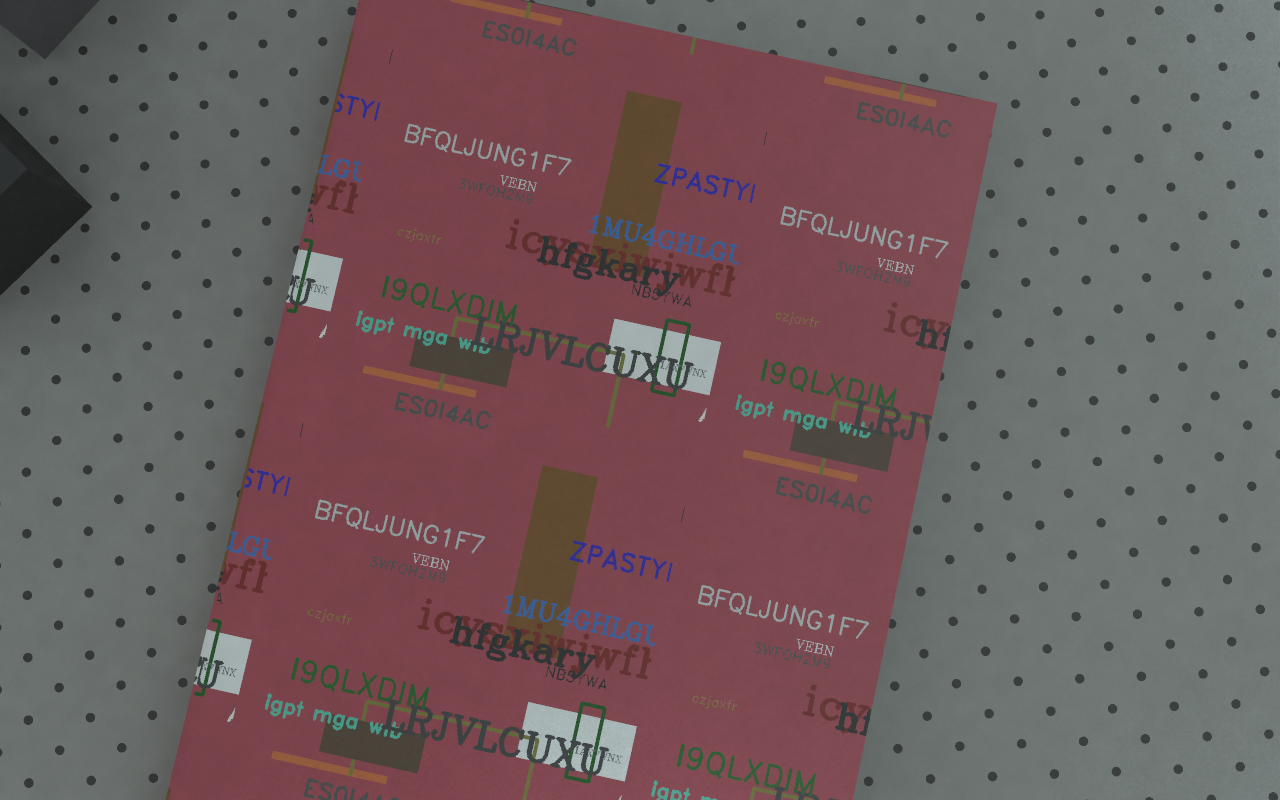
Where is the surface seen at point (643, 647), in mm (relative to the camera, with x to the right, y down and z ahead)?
(1, 61, 389)

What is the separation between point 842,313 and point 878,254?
1.8 centimetres

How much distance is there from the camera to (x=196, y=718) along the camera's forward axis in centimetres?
38.7

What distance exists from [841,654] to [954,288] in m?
0.096

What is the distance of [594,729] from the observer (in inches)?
15.24

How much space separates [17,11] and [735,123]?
0.182 metres

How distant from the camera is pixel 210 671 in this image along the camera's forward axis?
388 mm

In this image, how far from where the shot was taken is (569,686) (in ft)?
1.273

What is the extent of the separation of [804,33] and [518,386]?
0.124 meters

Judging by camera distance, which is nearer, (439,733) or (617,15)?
(439,733)

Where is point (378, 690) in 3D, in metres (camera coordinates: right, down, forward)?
(-0.064, 0.071, 0.388)

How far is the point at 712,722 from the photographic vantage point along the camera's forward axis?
15.25 inches

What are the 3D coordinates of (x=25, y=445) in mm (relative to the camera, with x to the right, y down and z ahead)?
(-161, 12, 414)

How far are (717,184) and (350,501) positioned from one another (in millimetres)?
121

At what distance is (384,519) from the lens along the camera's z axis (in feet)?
1.283

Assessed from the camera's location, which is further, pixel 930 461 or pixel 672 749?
pixel 930 461

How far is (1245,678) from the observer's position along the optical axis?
410 mm

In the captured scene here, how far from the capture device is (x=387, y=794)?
0.386m

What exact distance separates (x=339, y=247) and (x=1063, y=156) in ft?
0.630

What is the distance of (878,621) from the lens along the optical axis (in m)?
0.389
